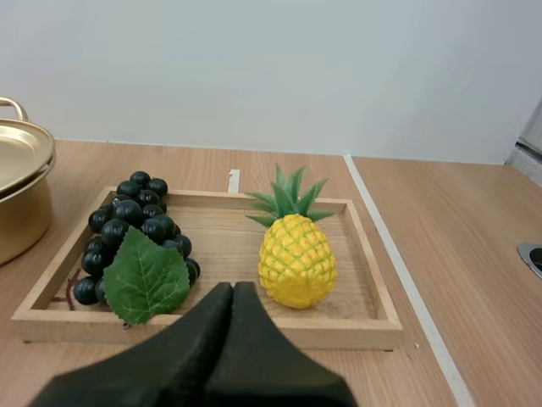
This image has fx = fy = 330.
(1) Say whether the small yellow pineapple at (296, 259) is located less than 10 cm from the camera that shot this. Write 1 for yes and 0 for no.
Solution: 0
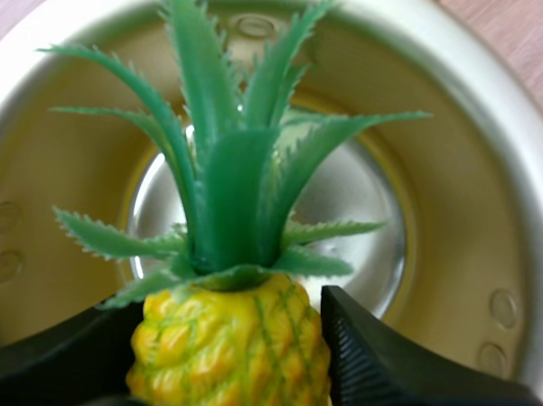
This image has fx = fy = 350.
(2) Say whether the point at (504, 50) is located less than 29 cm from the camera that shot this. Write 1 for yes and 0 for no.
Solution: 1
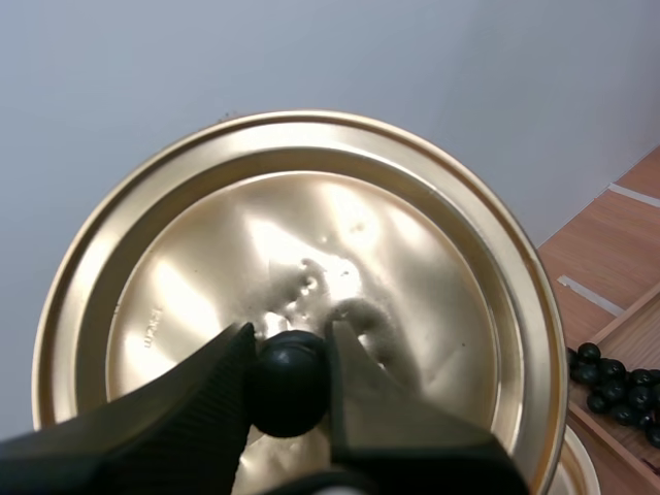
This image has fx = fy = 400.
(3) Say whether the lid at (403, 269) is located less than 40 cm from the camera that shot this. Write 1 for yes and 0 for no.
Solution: 1
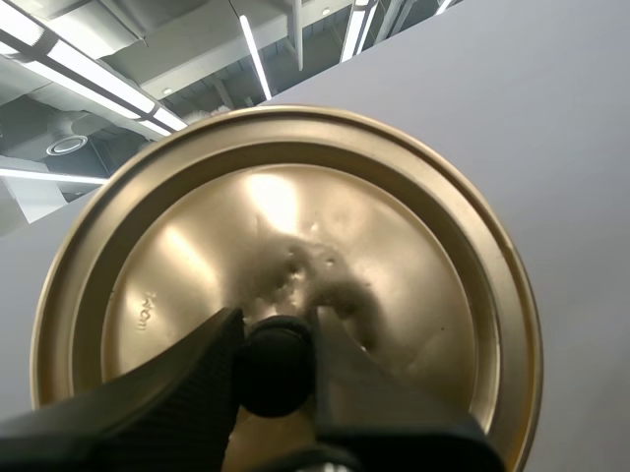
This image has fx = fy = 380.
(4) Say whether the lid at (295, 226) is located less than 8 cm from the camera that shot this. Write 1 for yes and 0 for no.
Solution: 0
